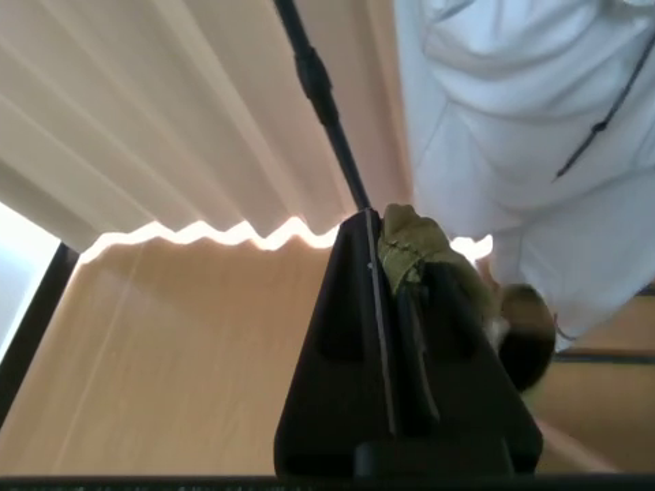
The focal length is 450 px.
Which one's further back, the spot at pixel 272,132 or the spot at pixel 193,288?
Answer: the spot at pixel 193,288
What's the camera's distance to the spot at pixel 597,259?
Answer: approx. 537 mm
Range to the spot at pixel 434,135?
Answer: approx. 707 mm
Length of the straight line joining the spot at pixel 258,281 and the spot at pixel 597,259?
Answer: approx. 1049 mm
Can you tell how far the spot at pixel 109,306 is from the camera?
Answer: approx. 1572 mm
